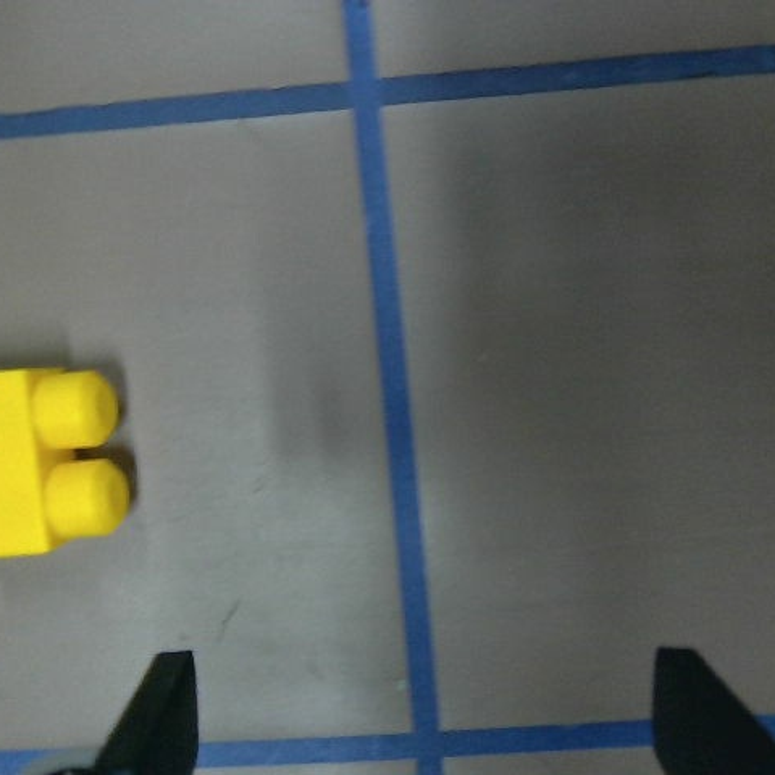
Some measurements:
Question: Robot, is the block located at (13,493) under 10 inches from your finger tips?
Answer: Yep

